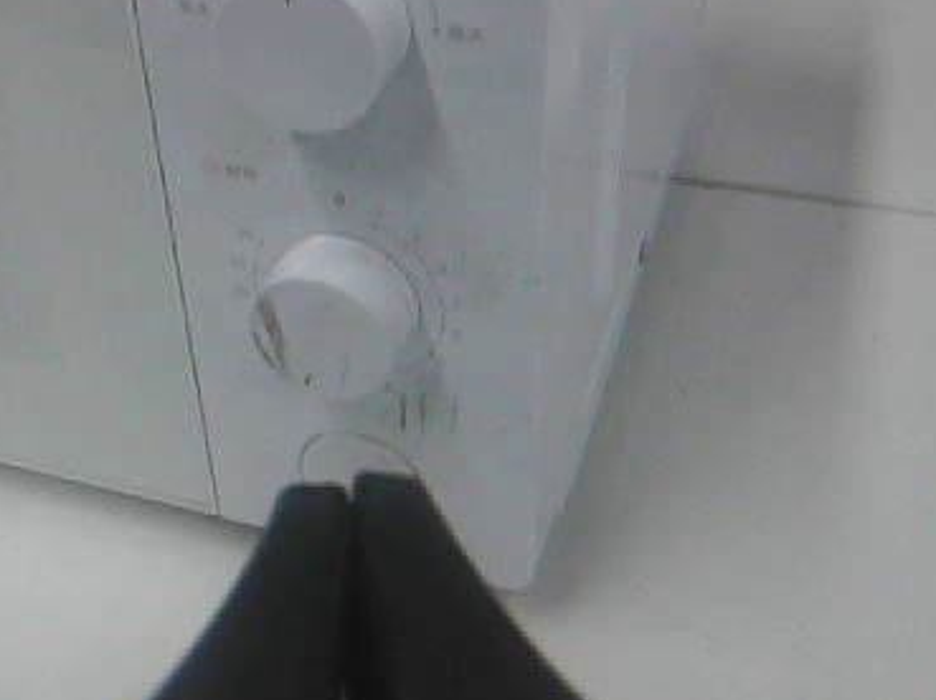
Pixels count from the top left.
Q: Grasp planning: width of the numbered dial at (336, 305)?
A: about 36 mm
Q: Who's farther from the camera here, the round button at (313, 26) or the numbered dial at (336, 305)?
A: the numbered dial
Q: Now find how far the round button at (313, 26) is from the numbered dial at (336, 305).
A: about 68 mm
